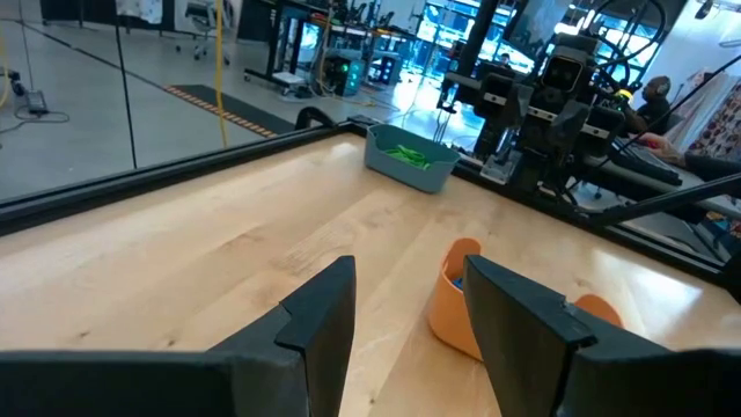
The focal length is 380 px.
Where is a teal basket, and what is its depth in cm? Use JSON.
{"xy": [387, 137], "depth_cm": 68.4}
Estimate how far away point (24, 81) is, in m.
2.67
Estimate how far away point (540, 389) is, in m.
0.07
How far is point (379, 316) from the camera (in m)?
0.32
